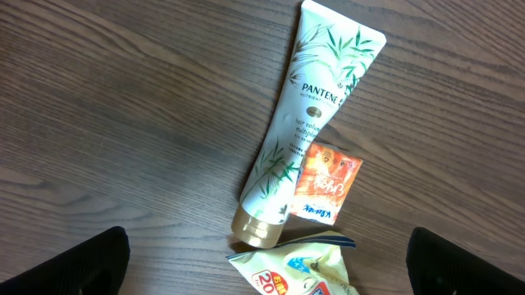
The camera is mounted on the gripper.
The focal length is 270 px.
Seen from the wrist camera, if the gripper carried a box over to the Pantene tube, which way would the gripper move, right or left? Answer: Right.
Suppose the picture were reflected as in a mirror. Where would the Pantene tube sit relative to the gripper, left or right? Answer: Left.
